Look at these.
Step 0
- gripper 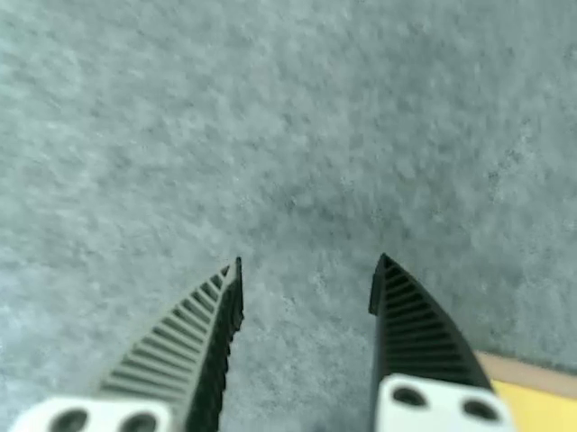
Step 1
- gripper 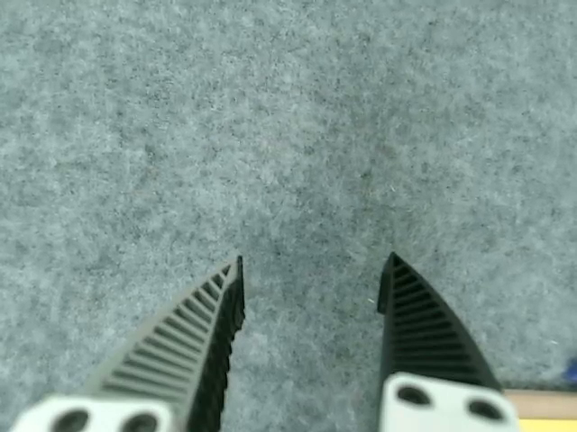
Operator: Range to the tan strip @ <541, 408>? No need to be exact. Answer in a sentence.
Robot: The depth is 17 centimeters.
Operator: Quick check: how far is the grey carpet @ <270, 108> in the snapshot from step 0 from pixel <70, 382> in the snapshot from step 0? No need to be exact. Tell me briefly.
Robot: Straight line: 15 centimeters.
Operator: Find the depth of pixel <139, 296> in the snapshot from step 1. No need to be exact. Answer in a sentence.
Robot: It's about 15 centimeters away.
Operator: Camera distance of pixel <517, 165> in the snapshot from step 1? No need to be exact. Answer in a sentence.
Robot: I'd estimate 18 centimeters.
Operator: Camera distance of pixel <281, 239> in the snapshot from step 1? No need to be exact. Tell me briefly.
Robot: Roughly 16 centimeters from the viewpoint.
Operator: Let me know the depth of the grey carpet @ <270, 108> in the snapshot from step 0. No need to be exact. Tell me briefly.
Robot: 18 centimeters, roughly.
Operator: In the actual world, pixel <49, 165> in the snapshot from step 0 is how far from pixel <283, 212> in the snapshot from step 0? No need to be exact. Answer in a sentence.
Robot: They're about 10 centimeters apart.
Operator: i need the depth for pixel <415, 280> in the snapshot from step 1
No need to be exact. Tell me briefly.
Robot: Maybe 12 centimeters.
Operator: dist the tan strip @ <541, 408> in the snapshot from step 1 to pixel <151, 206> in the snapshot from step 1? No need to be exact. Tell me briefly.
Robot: About 17 centimeters apart.
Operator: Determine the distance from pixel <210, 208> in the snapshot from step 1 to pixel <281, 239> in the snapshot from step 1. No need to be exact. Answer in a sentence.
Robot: The distance is about 3 centimeters.
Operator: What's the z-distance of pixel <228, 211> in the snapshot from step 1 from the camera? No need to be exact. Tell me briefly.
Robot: About 16 centimeters.
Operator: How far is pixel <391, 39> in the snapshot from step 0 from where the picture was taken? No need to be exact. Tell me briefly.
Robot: Around 19 centimeters.
